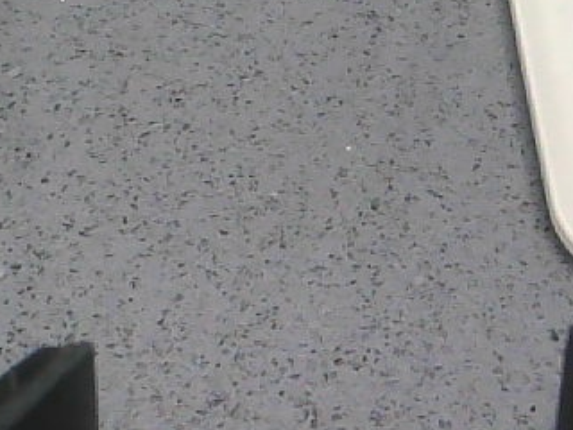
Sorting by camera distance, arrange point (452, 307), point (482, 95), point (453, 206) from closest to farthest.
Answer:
1. point (452, 307)
2. point (453, 206)
3. point (482, 95)

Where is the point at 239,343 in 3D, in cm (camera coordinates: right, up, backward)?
(-1.5, -4.0, -27.7)

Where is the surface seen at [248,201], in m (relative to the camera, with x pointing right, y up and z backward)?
(-0.013, 0.005, -0.308)

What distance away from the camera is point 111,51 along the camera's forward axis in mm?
344

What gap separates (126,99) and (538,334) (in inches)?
6.68

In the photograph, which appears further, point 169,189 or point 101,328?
point 169,189

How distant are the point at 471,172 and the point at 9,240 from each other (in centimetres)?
16.3

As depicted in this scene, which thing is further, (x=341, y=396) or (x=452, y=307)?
(x=452, y=307)

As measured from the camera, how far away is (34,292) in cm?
28.1

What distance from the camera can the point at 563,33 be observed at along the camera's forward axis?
0.37 metres

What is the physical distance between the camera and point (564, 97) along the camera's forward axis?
1.144 feet

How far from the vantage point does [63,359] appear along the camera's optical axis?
0.11 metres

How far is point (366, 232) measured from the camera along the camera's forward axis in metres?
0.30

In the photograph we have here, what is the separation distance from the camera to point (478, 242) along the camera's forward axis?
1.005 ft

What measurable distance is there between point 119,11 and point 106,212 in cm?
9.9

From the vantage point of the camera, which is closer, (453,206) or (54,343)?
(54,343)

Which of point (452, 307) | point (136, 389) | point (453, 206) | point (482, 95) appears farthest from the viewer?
point (482, 95)

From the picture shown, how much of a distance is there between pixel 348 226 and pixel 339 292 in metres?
0.03

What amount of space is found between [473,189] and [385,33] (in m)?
0.08

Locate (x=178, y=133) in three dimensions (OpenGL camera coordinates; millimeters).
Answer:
(-39, 30, -324)

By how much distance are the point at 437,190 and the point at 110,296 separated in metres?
0.12

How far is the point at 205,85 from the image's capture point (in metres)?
0.34

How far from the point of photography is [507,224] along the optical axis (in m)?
0.31
